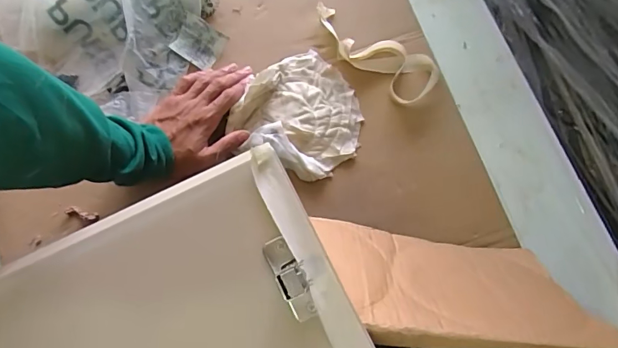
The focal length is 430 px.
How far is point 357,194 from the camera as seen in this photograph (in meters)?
0.563

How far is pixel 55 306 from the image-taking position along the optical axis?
301 millimetres

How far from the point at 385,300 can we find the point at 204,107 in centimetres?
31.2

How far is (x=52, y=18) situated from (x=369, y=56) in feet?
1.395

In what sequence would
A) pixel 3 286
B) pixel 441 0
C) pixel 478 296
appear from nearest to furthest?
pixel 3 286 → pixel 478 296 → pixel 441 0

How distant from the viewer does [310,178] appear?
0.550 metres

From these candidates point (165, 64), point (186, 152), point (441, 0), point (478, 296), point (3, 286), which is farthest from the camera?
point (441, 0)

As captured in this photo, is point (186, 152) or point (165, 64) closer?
point (186, 152)

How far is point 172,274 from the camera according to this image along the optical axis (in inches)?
12.13

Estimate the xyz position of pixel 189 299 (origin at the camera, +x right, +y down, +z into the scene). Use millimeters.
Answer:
(-87, 91, 308)

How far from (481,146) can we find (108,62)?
51.3 centimetres

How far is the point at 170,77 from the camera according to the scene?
559 millimetres

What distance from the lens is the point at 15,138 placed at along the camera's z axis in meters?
0.287

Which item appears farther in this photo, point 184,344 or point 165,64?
point 165,64

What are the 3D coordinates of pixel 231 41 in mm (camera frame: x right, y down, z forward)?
(-106, -181, 579)

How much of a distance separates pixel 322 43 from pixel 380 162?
0.186 m

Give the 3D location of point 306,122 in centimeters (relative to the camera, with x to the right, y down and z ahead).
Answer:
(-0.4, -6.7, 55.5)

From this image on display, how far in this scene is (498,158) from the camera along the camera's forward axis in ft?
1.937

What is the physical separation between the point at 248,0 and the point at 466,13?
1.022 feet

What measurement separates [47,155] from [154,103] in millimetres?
241

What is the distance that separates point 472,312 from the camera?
0.370 m

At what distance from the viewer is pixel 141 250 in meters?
0.309

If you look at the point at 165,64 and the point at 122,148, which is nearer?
the point at 122,148
